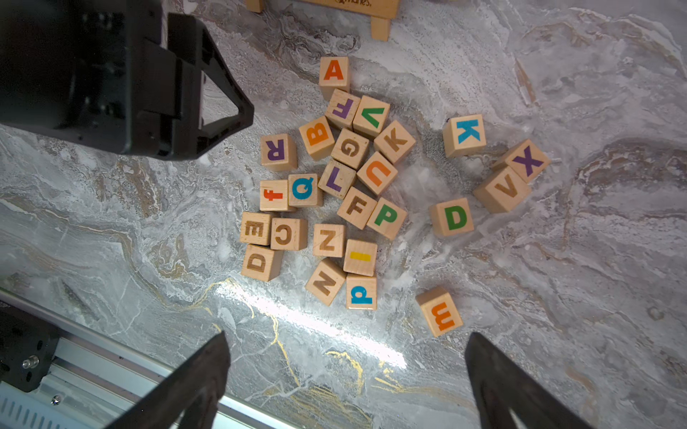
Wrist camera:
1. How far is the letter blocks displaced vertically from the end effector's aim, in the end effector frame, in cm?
up by 3
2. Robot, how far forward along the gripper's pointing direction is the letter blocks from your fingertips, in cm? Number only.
18
